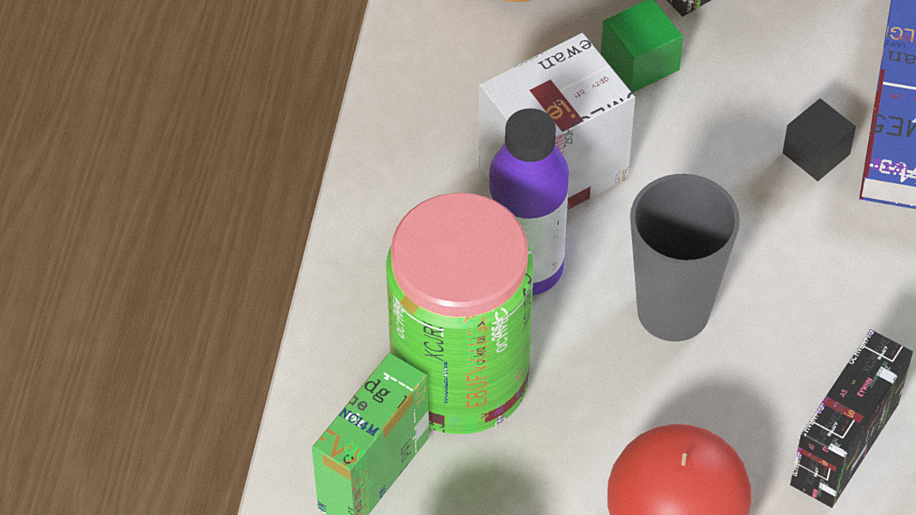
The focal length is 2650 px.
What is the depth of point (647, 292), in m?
1.616
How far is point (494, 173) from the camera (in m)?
1.597
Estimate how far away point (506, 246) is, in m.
1.519
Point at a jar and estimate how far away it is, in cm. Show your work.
Pixel: (462, 307)
Edge pixels: (388, 313), (531, 313)
Size in pixels = 531 − 388 = 143 px
True size ≈ 8.3 cm
Distance from the camera = focal length × true size ÷ size in pixels = 2650 × 8.3 ÷ 143 = 153.8 cm
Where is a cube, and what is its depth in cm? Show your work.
Pixel: (819, 139)
Edge pixels: (798, 165), (839, 113)
Size in pixels = √((839 − 798)² + (165 − 113)²) = 66 px
True size ≈ 4.3 cm
Distance from the camera = focal length × true size ÷ size in pixels = 2650 × 4.3 ÷ 66 = 172.7 cm
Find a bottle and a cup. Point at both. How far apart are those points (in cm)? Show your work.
Bottle: at (534, 190), depth ≈ 158.5 cm
Cup: at (683, 233), depth ≈ 164.1 cm
Offset in the image plane ≈ 9.7 cm
Depth offset = 164.1 − 158.5 = 5.6 cm
Total distance = √(offset in the image plane² + depth offset²) = √(9.7² + 5.6²) = 11.2 cm
